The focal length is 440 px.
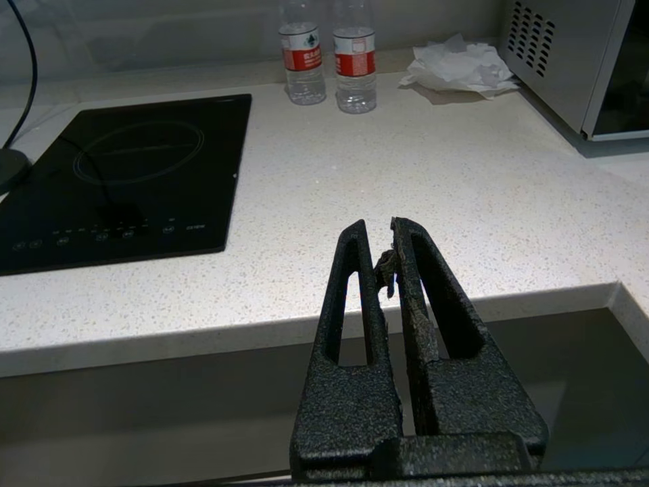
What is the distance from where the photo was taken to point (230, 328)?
1.335 ft

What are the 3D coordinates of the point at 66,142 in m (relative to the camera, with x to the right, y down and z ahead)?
(-0.404, -0.158, 0.716)

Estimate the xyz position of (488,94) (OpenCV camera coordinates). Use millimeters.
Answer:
(272, -247, 712)

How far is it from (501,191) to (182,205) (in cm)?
38.9

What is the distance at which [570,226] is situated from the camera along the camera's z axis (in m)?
0.462

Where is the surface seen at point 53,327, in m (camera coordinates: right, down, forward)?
(-0.253, 0.079, 0.427)

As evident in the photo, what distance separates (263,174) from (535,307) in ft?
1.220

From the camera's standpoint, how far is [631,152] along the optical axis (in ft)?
1.834

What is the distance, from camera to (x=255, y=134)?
68.9cm

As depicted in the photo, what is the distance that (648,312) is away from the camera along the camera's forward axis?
368 mm

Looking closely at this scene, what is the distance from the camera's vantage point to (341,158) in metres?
0.612

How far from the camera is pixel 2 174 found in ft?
2.075

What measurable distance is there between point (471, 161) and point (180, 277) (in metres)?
0.390

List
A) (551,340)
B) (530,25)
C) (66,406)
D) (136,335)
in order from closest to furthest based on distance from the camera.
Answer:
(136,335), (551,340), (66,406), (530,25)

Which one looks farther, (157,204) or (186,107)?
(186,107)

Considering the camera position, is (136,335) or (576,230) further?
(576,230)

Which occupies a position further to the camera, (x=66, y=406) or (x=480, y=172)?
(x=480, y=172)

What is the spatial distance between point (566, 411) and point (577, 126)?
0.365 m

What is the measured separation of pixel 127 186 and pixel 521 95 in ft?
2.044

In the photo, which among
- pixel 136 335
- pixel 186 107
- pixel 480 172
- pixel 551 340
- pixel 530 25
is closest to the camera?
pixel 136 335

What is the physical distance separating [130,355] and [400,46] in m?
0.706

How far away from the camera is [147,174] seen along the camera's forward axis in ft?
2.020

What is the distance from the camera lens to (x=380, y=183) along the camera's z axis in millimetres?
556
